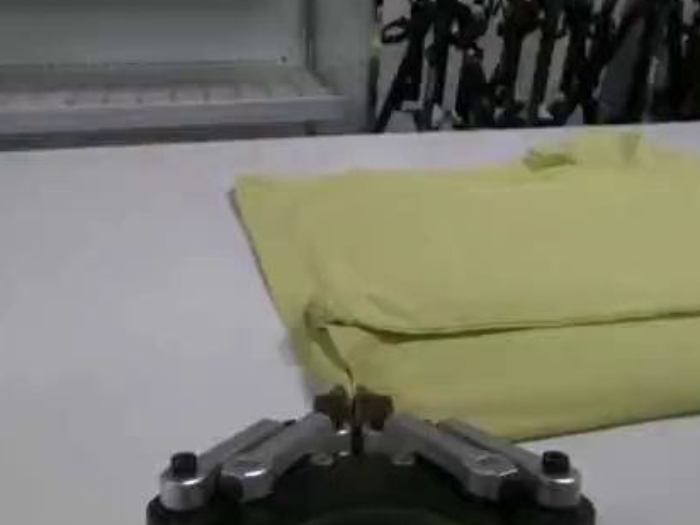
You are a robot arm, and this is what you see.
How do the surface at <554, 63> and the surface at <197, 332> compare, which is closer to the camera?
=> The surface at <197, 332>
I'd like the distance from the camera to the surface at <213, 4>.
=> 1213 mm
In this picture, how far from the camera is the surface at <177, 70>?
=> 1166 mm
Estimate, in the real 3D scene, the distance from the surface at <293, 220> to the surface at <177, 70>.
=> 931 mm
How far back from the lens is the surface at <293, 220>?
=> 380 mm
how far away is the surface at <304, 276> from the camera in this shot
=> 321 mm
Quick one: depth of the surface at <308, 194>?
=> 413 mm
